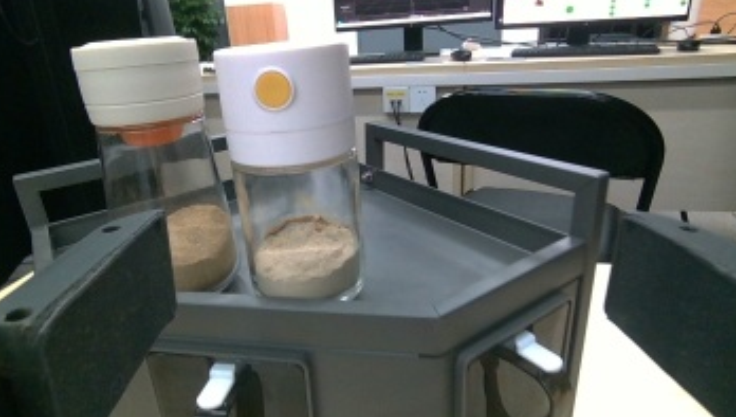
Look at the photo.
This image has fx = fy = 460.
Measured in 3D, the distance from the point at column 339, row 128 to the point at column 544, row 3 is 167.0 cm.
Measured point to point, the point at column 673, row 202 and the point at column 271, row 221 are 165.6 cm apart.
Along the camera's viewing axis, the point at column 339, row 128 is 20.0 cm out.
The camera sees the point at column 197, row 149 at a depth of 23.6 cm.
